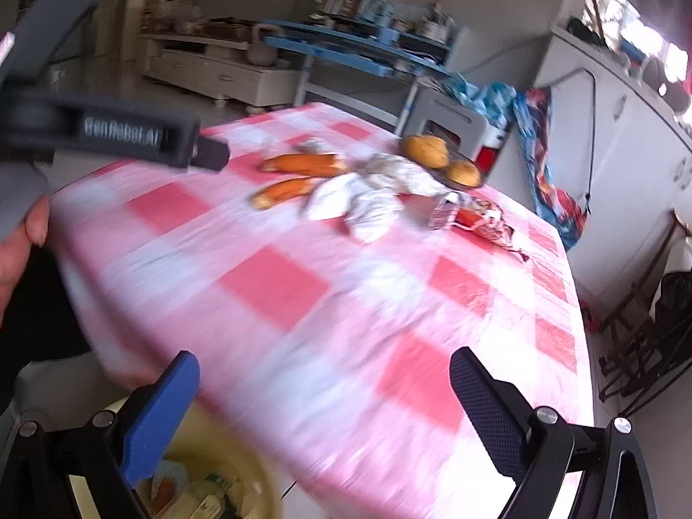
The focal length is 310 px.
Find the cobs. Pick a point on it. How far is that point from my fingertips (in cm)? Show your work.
Where the fingertips would meet: at (327, 352), depth ≈ 12.9 cm
Cobs: at (302, 163), depth ≈ 30.1 cm
Ahead = object depth - fingertip depth = 30.1 - 12.9 = 17.2 cm
Right of the fingertips ≈ -2.4 cm
Down from the fingertips ≈ -14.1 cm
Straight-line distance = √(ahead² + right² + down²) = √(17.2² + (-2.4)² + (-14.1)²) = 22.4 cm
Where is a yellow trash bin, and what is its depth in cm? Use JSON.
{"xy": [204, 503], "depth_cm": 31.5}
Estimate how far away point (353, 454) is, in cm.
12.9
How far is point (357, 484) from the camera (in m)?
0.12
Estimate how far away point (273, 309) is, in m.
0.18
